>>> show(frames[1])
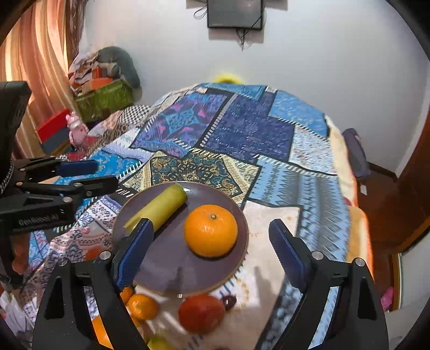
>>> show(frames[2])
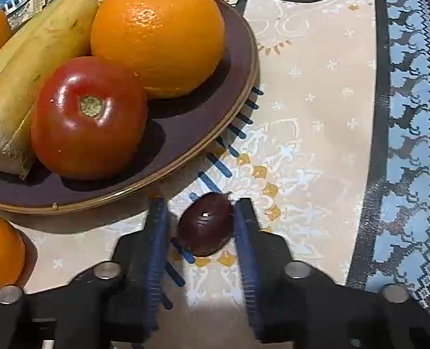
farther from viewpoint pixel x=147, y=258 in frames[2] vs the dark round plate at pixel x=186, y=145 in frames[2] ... dark round plate at pixel x=186, y=145 in frames[2]
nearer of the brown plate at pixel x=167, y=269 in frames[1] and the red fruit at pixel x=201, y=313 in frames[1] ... red fruit
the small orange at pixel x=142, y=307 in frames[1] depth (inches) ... 5
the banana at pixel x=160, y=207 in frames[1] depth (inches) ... 9
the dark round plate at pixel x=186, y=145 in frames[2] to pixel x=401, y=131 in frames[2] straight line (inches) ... 4
